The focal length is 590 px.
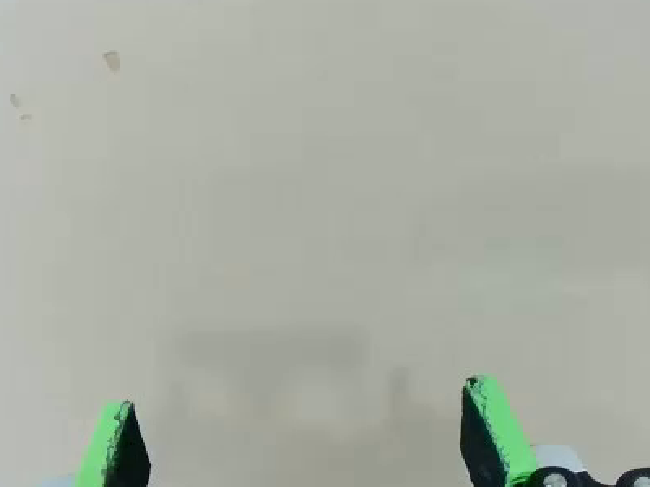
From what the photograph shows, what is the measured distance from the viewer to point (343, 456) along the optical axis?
0.243 meters

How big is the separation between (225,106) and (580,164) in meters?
0.168

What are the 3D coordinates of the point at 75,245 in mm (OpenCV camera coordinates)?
(-122, 0, 270)

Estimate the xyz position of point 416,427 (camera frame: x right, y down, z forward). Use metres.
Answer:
(0.039, 0.079, 0.241)

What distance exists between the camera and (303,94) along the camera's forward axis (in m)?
0.268

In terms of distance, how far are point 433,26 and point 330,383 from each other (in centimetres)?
17.3

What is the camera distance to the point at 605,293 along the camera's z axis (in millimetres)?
240

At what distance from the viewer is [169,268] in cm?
26.4

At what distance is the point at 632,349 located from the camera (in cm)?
23.5

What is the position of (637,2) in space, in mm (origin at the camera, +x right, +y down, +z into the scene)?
(159, -126, 256)

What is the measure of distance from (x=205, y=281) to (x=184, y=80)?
0.326 ft

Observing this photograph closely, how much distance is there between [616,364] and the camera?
235mm

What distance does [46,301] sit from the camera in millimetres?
268

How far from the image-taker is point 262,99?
0.885 feet

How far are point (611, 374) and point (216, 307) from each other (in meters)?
0.179

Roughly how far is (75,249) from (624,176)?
26.3 cm

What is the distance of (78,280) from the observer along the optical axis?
268mm

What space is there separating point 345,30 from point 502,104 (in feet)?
0.271
